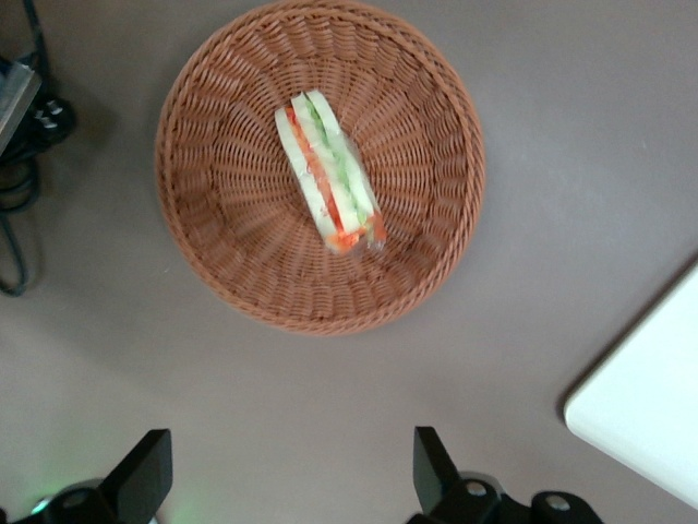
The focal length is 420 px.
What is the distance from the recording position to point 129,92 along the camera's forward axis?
0.418m

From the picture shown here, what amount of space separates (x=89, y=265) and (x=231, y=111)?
0.241 metres

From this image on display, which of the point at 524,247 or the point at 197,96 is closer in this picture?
the point at 197,96

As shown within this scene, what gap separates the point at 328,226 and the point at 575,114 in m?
0.271

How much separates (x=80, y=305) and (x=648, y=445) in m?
0.688

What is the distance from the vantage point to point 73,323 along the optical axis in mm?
489

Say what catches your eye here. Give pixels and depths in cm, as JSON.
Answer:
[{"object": "sandwich", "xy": [327, 186], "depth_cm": 35.1}, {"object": "round reddish-brown wicker basket", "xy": [218, 229], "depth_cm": 41.9}, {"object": "cream-beige tray", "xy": [654, 405], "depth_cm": 49.0}]

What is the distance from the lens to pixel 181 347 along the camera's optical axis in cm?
49.3

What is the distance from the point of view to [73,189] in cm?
44.6

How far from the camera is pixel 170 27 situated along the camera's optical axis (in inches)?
15.82

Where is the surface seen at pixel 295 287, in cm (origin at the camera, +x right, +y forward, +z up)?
(-5.9, 43.6, -2.0)

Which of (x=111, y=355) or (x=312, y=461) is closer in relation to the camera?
(x=111, y=355)

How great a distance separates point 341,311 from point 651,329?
34.6 centimetres

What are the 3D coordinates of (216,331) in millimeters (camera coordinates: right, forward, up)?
(-156, 486, -73)

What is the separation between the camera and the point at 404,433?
516 millimetres

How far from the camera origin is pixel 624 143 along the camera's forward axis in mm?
418

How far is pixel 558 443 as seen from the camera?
1.684 ft
